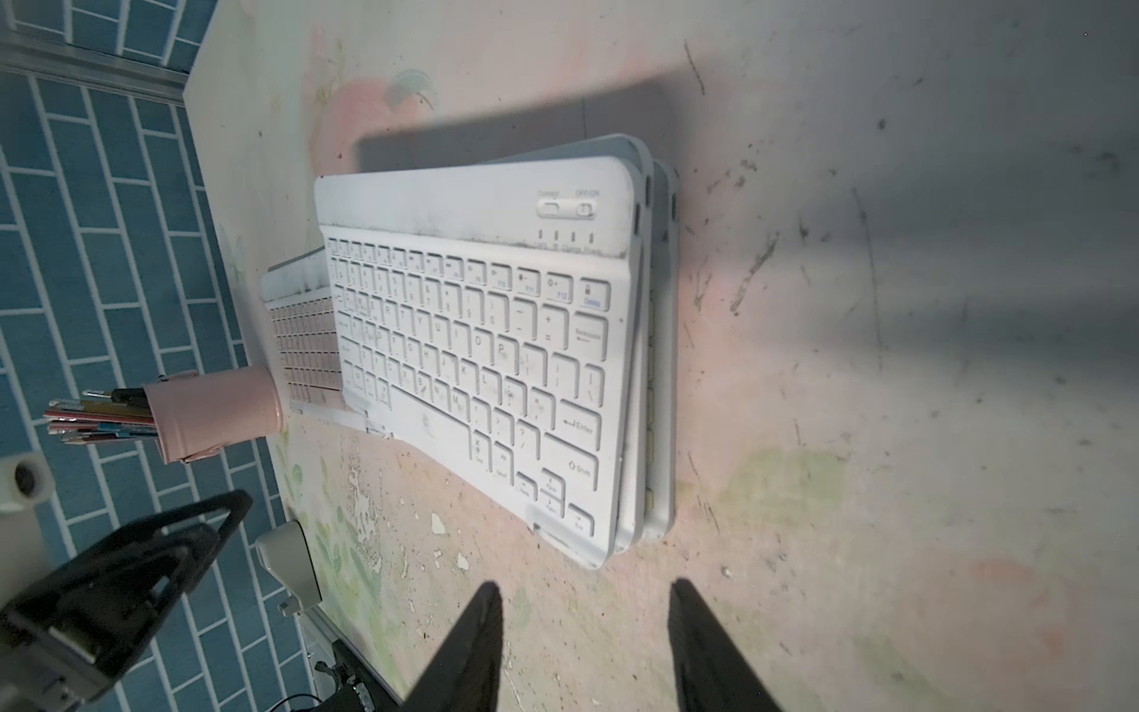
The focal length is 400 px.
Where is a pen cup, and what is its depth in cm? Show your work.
Pixel: (211, 411)
Edge pixels: (206, 374), (224, 446)
Size in pixels = √((224 − 206)² + (446 − 374)²) = 74 px
Real size ≈ 8.5 cm
Depth = focal length × real size ÷ size in pixels = 400 × 8.5 ÷ 74 = 45.9 cm
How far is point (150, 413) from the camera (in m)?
0.456
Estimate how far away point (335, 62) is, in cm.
27.5
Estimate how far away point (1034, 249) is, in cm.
9.6
